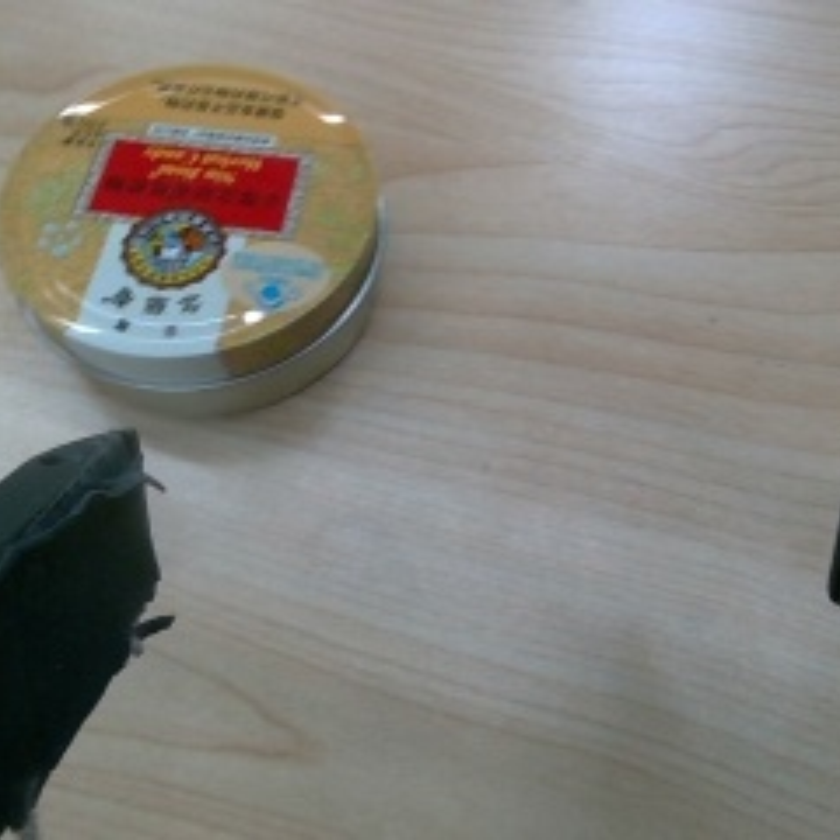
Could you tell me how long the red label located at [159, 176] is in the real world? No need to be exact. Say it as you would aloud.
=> Four centimetres
